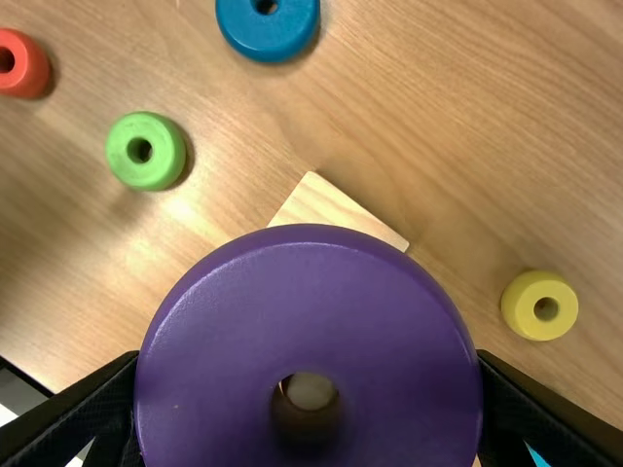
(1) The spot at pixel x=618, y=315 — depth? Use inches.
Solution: 10.8 in
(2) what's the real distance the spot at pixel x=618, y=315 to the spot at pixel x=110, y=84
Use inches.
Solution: 15.9 in
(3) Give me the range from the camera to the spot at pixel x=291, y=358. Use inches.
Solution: 3.0 in
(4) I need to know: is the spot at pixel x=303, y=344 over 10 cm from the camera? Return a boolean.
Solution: false
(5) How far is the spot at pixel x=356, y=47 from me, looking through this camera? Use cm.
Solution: 25.5 cm
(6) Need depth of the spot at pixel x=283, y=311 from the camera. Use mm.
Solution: 75 mm
